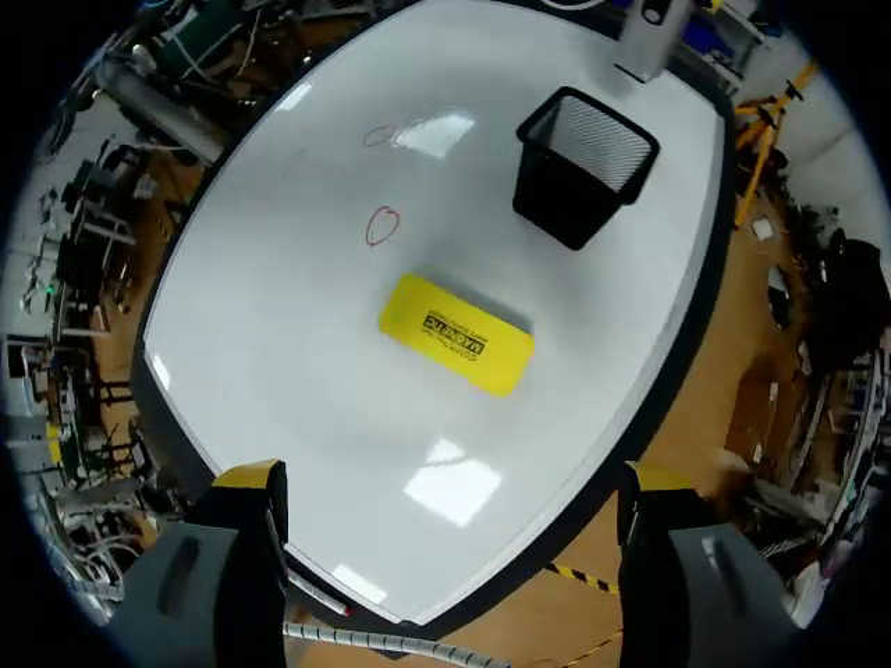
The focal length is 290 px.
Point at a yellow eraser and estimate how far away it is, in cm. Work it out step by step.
Position in the image: (475, 344)
Endpoints: (390, 299), (522, 371)
Size in pixels = √((522 - 390)² + (371 - 299)²) = 150 px
Real size ≈ 10.7 cm
Depth = focal length × real size / size in pixels = 290 × 10.7 / 150 = 20.7 cm
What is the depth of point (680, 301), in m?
0.213
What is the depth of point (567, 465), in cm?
21.8
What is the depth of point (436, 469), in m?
0.228
